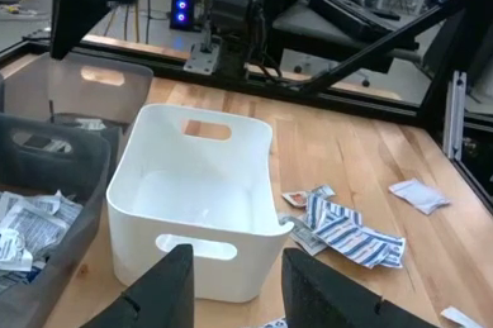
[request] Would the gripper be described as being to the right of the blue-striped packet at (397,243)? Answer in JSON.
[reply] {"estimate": false}
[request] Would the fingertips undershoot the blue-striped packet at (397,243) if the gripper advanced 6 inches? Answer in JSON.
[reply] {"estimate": true}
